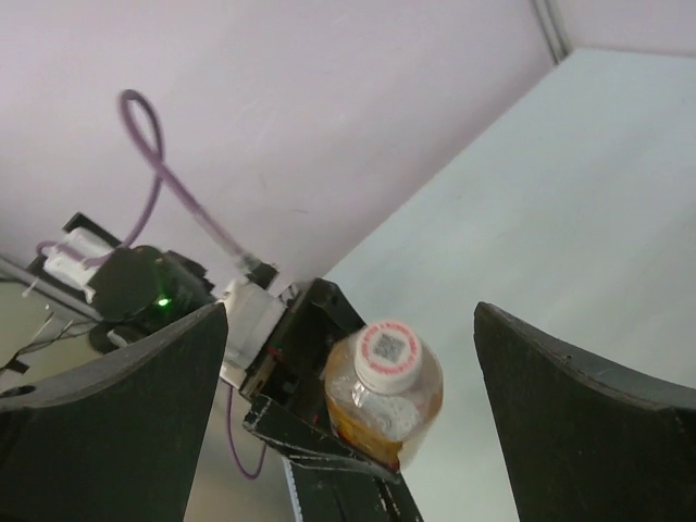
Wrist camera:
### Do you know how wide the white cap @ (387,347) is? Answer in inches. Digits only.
1.3

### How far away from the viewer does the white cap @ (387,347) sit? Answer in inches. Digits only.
8.0

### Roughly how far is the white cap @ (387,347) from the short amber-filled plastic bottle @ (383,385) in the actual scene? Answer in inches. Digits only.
0.8

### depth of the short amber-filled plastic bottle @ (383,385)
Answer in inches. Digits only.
8.1

